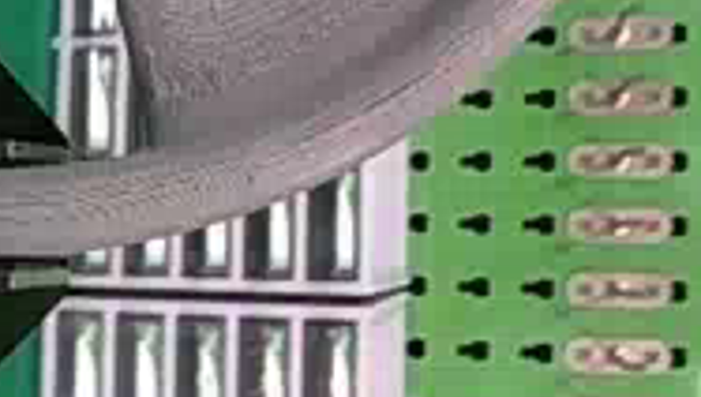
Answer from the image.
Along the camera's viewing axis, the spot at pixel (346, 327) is forty-nine centimetres out.
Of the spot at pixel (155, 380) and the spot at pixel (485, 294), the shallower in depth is the spot at pixel (155, 380).
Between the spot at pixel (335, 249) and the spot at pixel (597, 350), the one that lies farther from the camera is the spot at pixel (597, 350).
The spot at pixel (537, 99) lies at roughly sixty-four centimetres from the camera.
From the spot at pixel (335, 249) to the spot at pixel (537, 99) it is twenty-four centimetres.
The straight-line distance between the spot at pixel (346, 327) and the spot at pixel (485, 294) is nineteen centimetres.
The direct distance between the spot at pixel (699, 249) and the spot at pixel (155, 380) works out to forty centimetres.
